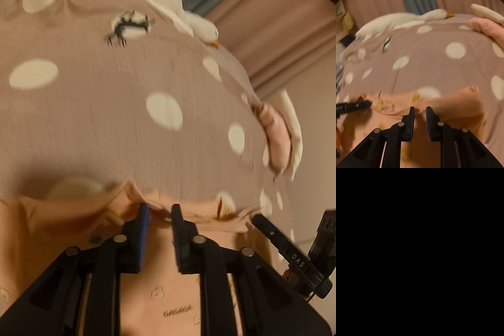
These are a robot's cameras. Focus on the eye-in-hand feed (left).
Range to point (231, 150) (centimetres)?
32.7

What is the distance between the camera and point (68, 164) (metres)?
0.124

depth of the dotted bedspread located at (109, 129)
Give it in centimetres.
16.6

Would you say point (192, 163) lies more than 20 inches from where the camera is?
nope

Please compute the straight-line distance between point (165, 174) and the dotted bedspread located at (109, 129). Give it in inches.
3.3

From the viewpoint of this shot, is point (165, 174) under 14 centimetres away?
nope

